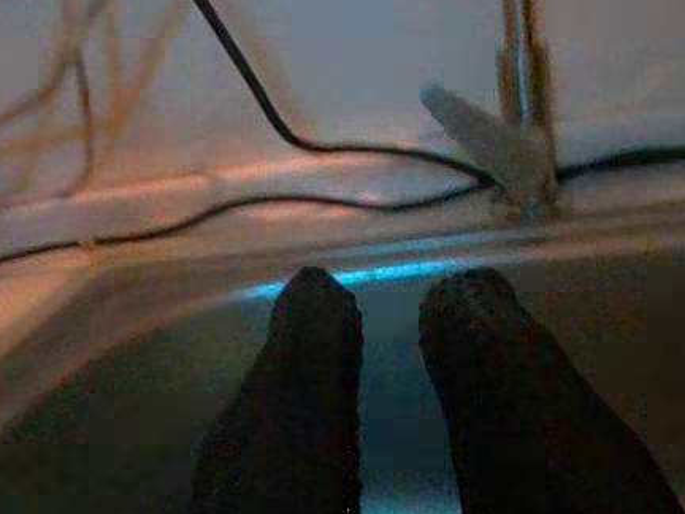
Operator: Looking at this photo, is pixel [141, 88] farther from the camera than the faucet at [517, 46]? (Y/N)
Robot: Y
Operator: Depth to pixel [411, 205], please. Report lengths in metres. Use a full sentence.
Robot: The depth at pixel [411, 205] is 0.389 meters.
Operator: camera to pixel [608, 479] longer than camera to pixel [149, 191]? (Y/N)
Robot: N
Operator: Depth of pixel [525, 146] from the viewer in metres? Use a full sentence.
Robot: The depth of pixel [525, 146] is 0.305 meters.
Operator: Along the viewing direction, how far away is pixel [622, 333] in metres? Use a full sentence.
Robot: Along the camera's viewing axis, pixel [622, 333] is 0.317 meters out.
